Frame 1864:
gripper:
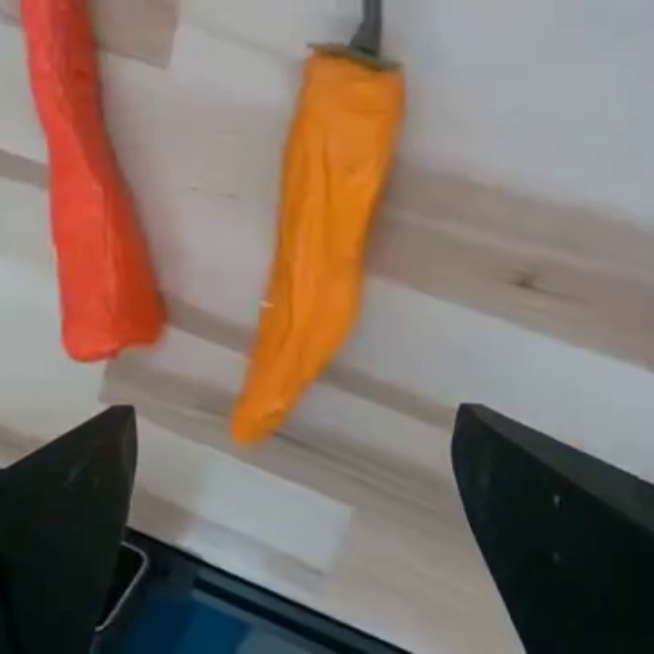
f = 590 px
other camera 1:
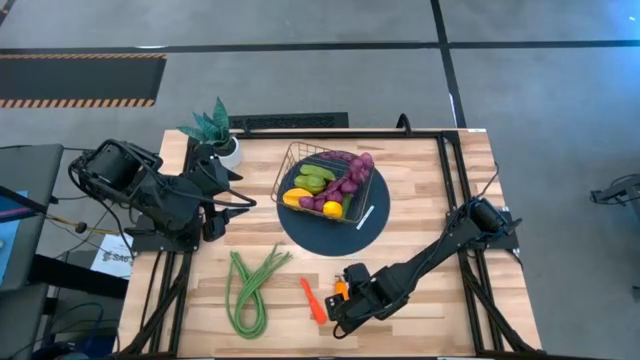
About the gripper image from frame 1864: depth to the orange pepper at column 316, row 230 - 0.175 meters.
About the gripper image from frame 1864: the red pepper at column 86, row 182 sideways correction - 0.064 meters left.
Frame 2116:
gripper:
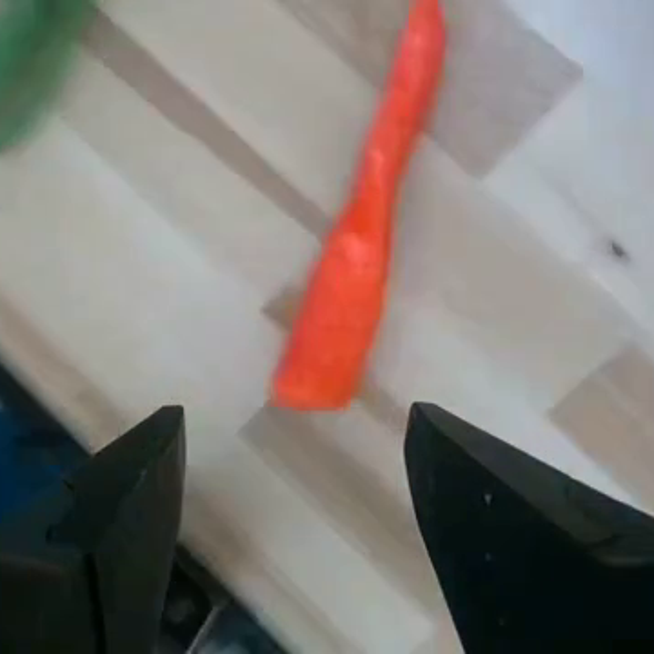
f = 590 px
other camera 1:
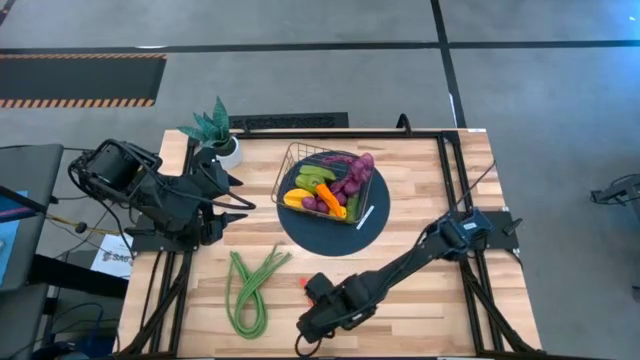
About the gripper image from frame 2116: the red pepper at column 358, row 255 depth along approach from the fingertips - 0.100 meters.
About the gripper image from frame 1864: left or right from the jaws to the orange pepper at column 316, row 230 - Right.
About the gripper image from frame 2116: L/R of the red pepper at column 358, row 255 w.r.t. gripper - Right.
